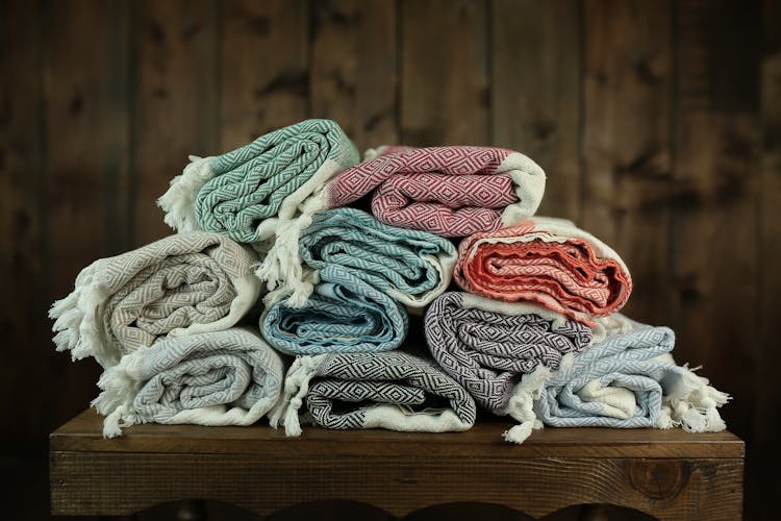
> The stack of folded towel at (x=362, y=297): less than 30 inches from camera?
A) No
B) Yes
A
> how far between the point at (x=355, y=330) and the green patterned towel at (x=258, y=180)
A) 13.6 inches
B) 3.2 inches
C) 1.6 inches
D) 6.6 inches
D
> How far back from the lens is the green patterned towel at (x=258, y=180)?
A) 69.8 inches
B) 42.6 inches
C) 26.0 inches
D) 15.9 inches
B
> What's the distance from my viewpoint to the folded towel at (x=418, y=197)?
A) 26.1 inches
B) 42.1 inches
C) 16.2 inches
B
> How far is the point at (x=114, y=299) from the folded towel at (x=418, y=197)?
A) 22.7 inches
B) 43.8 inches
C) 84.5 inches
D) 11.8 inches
D
